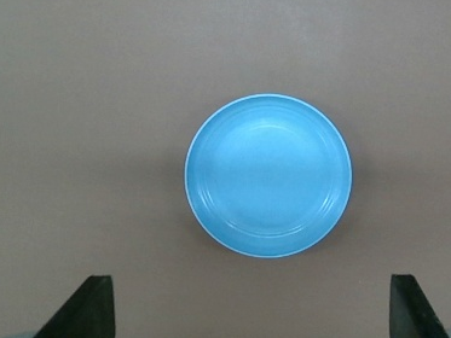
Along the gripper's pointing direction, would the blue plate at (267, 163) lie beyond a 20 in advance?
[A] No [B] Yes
[A] No
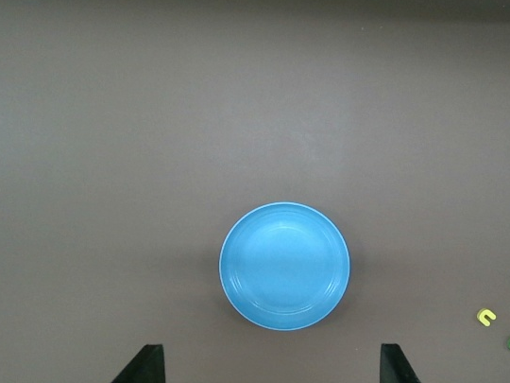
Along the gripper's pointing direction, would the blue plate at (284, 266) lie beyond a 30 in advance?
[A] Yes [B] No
[B] No
